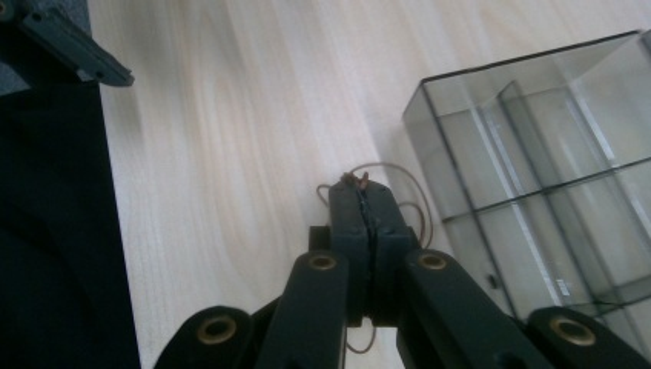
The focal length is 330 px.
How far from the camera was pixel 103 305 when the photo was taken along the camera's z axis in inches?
7.67

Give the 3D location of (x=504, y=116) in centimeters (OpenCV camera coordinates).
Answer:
(10.8, -4.1, 19.8)

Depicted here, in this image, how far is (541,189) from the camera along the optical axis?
0.613ft

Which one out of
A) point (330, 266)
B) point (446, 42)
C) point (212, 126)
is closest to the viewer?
point (330, 266)

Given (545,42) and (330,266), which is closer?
(330,266)

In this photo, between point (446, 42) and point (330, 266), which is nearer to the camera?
point (330, 266)

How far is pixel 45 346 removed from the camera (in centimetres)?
18.8

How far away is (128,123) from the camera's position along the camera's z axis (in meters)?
0.182

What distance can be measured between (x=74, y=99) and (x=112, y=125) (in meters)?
0.136

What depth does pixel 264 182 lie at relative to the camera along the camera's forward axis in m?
0.178

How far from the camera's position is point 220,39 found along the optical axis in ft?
0.659

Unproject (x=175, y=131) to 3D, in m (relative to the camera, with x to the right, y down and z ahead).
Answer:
(-0.082, -0.030, 0.183)

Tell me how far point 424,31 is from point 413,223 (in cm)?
12.4

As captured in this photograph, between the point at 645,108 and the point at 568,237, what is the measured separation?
0.290ft

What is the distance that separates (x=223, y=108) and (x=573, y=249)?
20.8cm

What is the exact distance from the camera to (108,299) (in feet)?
0.637

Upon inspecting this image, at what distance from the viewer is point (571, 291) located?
6.82 inches

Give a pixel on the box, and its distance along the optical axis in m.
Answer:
(538, 177), 0.189 m
